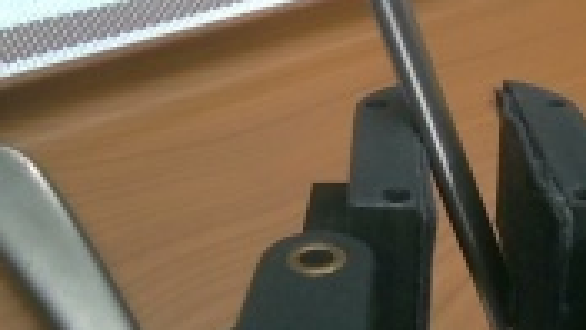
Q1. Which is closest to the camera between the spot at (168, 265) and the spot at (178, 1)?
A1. The spot at (168, 265).

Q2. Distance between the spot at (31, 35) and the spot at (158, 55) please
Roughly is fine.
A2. Around 34 millimetres.

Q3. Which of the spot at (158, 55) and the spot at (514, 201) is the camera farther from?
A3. The spot at (158, 55).

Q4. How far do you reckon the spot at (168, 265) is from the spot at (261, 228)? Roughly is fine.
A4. Around 22 millimetres.

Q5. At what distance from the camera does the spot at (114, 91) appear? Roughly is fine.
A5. Around 175 millimetres.

